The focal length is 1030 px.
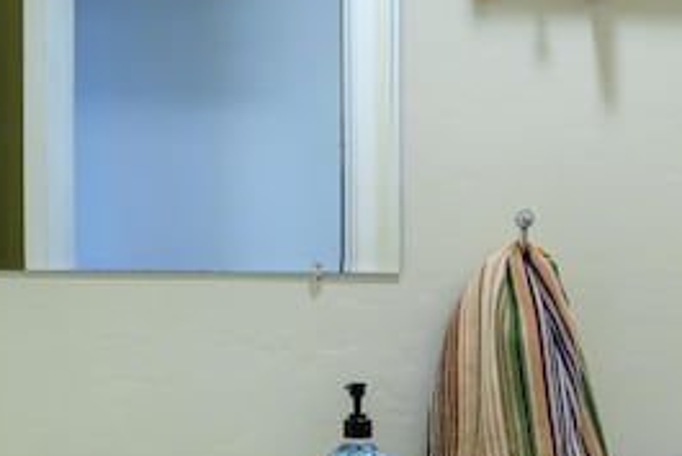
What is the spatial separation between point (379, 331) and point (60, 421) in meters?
0.38

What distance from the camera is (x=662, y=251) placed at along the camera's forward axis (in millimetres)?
1263

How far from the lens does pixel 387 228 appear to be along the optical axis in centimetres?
123

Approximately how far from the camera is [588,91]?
1279 mm

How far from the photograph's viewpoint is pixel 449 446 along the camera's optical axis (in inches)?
44.9

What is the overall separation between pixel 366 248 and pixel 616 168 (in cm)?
33

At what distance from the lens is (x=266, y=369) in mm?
1203

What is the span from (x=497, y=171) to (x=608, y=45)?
21 cm

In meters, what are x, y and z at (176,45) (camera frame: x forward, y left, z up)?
(1.24, 0.19, 0.21)

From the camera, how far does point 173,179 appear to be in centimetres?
121

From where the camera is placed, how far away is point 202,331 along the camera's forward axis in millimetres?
1203

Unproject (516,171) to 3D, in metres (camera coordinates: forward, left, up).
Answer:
(1.26, -0.21, 0.07)

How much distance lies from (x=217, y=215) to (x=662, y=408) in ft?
1.93

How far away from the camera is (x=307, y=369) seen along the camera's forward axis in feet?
3.96

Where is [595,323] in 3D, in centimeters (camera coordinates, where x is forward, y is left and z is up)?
(125, -31, -12)

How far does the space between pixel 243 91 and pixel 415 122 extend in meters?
0.21

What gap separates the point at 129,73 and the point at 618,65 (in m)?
0.59

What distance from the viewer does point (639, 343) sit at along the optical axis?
125cm
